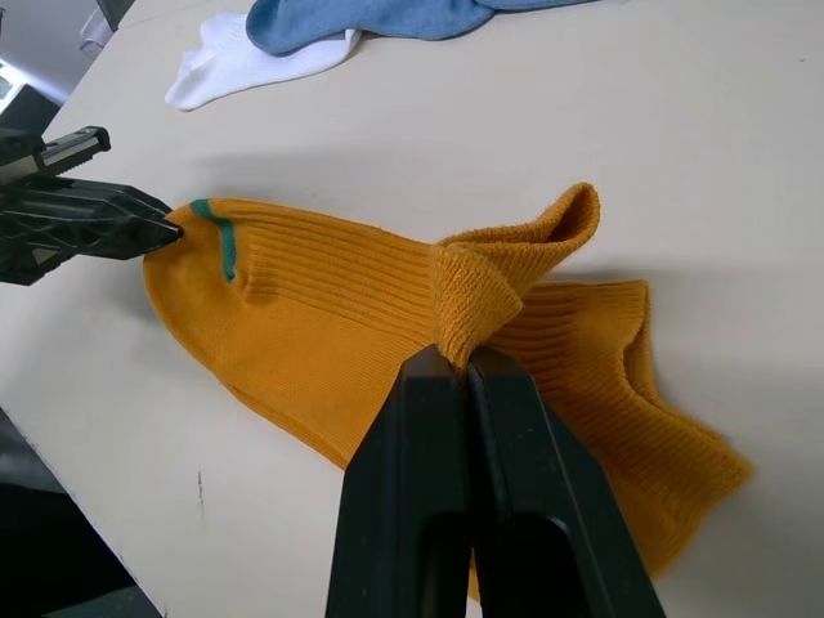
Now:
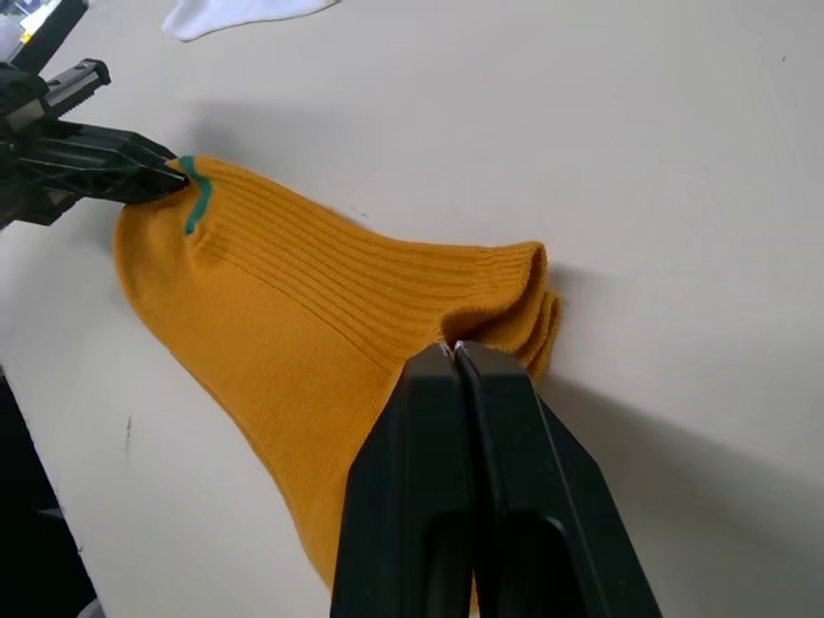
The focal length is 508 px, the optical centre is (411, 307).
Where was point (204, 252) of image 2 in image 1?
[253, 292]
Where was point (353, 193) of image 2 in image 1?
[393, 224]
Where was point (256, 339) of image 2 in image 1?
[322, 367]
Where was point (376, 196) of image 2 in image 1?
[418, 223]
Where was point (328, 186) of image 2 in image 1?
[366, 221]
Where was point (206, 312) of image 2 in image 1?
[262, 350]
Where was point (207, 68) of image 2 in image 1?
[217, 132]
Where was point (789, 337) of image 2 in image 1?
out of view
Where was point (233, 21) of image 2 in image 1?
[238, 87]
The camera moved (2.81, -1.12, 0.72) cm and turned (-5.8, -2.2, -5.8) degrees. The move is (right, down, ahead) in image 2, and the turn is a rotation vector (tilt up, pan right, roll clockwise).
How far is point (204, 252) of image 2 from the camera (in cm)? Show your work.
Same point in image 1: (253, 292)
Lens distortion: small
With the camera's turn undone = (253, 292) rotated by (5.8, 2.2, 5.8) degrees = (278, 226)
Parallax in x = 278 − 204 = 74 px
Pixels from centre = 278 − 411 = -133 px
Depth = (focal length × move right − pixels from centre × move ahead) / parallax = (508 × 2.81 − (-133) × 0.72) / 74 = (1427.48 − (-95.76)) / 74 = 1523.24 / 74 = 20.6 cm
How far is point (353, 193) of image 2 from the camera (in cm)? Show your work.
Same point in image 1: (393, 224)
Lens distortion: small
With the camera's turn undone = (393, 224) rotated by (5.8, 2.2, 5.8) degrees = (424, 170)
Parallax in x = 424 − 353 = 71 px
Pixels from centre = 424 − 411 = 13 px
Depth = (focal length × move right − pixels from centre × move ahead) / parallax = (508 × 2.81 − 13 × 0.72) / 71 = (1427.48 − 9.36) / 71 = 1418.12 / 71 = 20.0 cm
